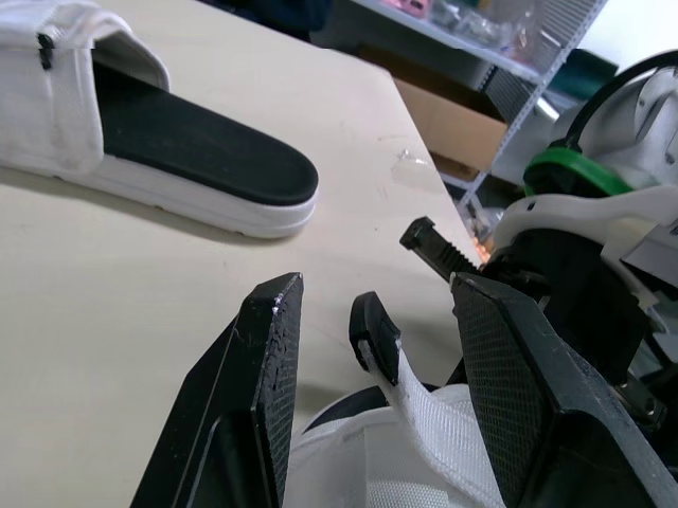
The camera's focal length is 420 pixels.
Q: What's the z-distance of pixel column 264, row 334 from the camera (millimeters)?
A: around 70 millimeters
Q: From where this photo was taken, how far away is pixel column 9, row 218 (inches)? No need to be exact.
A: around 8 inches
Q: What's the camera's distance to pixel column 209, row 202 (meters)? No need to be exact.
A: around 0.23 meters
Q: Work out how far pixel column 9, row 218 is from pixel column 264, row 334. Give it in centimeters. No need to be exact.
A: around 19 centimeters
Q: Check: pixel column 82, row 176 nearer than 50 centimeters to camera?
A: yes
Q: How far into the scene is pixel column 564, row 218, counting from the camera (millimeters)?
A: around 149 millimeters
